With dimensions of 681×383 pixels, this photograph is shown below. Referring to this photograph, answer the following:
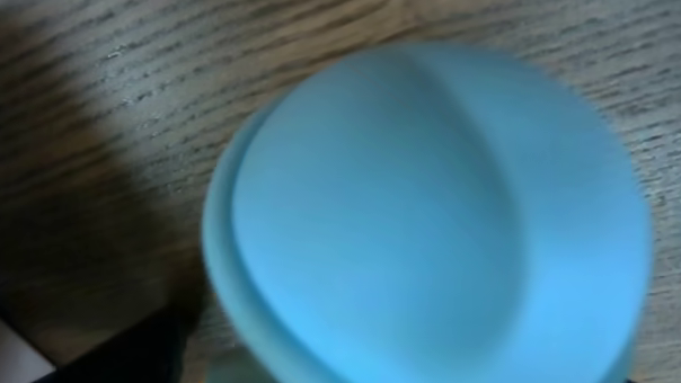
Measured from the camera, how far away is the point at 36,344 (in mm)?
103

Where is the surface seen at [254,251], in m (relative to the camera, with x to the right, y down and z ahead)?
(-0.016, 0.011, 0.068)

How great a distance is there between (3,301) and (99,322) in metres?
0.02

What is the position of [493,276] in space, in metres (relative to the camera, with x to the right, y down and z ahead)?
(0.028, 0.015, 0.066)

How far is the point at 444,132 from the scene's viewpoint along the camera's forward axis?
0.06 meters

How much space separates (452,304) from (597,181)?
0.04 meters

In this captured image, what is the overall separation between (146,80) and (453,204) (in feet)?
0.20

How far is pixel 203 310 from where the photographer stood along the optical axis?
9.6cm

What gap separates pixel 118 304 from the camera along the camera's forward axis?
0.10 metres

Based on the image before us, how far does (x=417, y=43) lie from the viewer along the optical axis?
0.215 feet

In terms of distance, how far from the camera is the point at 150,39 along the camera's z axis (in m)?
0.07

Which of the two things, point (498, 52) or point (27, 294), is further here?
point (27, 294)

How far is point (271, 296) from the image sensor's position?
68mm

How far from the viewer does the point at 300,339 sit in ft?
0.22

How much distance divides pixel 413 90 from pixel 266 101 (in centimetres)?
2.8

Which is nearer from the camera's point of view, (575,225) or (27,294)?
(575,225)

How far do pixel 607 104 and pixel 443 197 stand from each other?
3.9 cm

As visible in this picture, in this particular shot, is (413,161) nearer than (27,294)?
Yes

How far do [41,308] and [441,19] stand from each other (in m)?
0.12

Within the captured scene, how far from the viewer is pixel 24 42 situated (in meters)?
0.07

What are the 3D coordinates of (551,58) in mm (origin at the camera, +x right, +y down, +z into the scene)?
(39, -25, 67)
